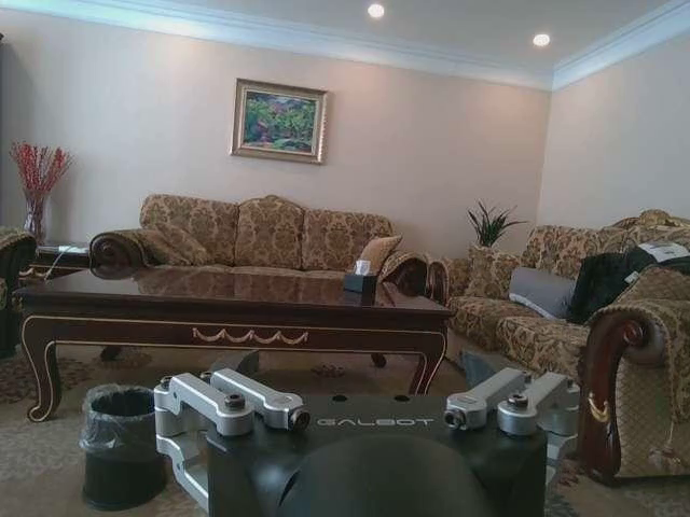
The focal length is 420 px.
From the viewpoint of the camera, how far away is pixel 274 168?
3675 mm

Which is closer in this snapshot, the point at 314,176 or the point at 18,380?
the point at 18,380

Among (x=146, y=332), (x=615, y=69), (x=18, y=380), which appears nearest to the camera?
(x=146, y=332)

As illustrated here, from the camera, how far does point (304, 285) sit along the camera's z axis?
2148mm

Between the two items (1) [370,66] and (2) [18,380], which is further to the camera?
(1) [370,66]

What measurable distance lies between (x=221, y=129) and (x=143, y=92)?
0.68 metres

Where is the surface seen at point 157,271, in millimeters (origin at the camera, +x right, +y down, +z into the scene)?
(-950, 55, 2193)

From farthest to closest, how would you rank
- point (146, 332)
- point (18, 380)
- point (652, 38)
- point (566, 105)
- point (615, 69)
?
point (566, 105) → point (615, 69) → point (652, 38) → point (18, 380) → point (146, 332)

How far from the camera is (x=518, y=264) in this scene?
267.1 cm

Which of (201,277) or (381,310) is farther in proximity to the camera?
(201,277)

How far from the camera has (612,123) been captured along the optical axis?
3320mm

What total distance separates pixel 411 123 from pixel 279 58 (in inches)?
50.60

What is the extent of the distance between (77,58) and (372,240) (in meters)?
2.78

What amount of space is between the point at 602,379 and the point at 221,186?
3.08 meters

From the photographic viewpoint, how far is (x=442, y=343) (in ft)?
5.96

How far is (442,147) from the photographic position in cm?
391.2

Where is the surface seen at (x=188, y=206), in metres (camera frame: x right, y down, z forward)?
(-1.199, -0.436, 3.322)

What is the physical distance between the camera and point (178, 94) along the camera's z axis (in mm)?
3492

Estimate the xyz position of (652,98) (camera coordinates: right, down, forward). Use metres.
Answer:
(2.246, -1.173, 3.005)

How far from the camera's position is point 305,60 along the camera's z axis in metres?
3.65

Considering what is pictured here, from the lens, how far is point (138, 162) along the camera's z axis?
11.416 feet

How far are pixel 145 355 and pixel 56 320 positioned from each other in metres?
0.89

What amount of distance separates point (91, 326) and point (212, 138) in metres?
2.38
